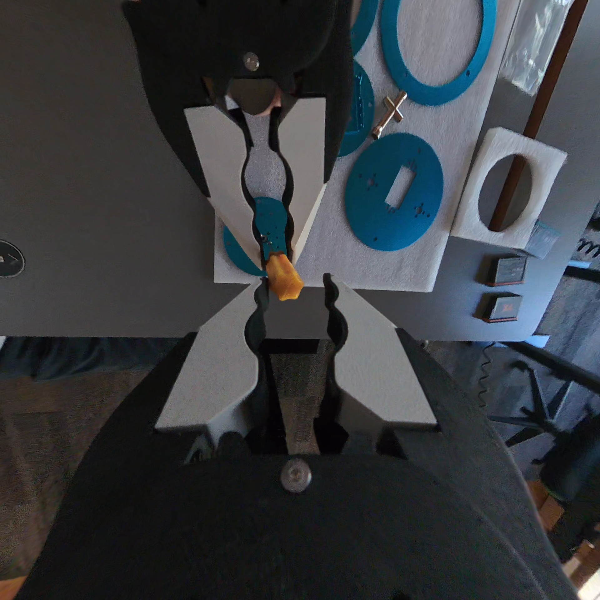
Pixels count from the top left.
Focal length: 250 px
Query: how far is point column 453, row 318 from point column 297, row 147 in real life
[A] 34.5cm [B] 53.2cm [C] 82.1cm
Result: [A]
Query: is point column 453, row 318 nearer to camera compared to point column 398, row 505
[A] No [B] Yes
Result: [A]
Query: Between point column 9, row 12 and point column 68, row 316, what's the distance?
[A] 32.3cm [B] 22.8cm
Result: [B]
